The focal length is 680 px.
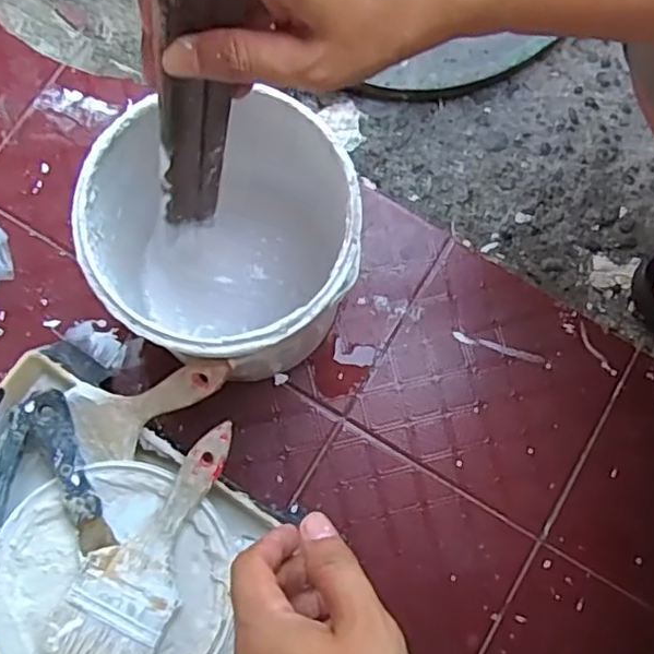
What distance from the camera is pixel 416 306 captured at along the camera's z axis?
624 mm

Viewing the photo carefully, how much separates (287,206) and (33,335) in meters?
0.26

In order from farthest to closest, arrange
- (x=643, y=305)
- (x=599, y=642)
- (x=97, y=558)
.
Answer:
(x=643, y=305)
(x=599, y=642)
(x=97, y=558)

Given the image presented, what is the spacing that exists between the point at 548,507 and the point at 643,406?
12.9 centimetres

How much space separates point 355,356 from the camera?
0.61 metres

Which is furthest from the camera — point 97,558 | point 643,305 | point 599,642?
point 643,305

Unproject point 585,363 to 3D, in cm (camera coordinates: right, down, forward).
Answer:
(23.9, 3.3, 61.9)

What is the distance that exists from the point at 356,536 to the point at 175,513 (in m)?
0.17

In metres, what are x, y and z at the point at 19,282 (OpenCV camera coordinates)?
(-0.279, -0.040, 0.621)

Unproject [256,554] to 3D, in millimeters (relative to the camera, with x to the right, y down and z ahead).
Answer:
(-34, 109, 323)

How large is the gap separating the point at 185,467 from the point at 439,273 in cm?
29.1

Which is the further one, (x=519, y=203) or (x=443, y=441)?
(x=519, y=203)

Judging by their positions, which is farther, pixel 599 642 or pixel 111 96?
pixel 111 96

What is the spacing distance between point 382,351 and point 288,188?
0.553 ft

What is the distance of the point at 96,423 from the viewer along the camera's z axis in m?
0.52

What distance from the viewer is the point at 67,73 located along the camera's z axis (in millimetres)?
668

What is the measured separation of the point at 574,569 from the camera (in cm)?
58.6

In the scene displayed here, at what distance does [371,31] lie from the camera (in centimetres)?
28.8

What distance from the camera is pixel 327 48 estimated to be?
28.9cm

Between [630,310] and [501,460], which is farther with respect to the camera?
[630,310]

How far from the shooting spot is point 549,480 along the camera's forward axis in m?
0.60

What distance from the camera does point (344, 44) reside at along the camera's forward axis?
0.29 meters

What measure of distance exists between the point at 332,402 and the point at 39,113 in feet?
1.30
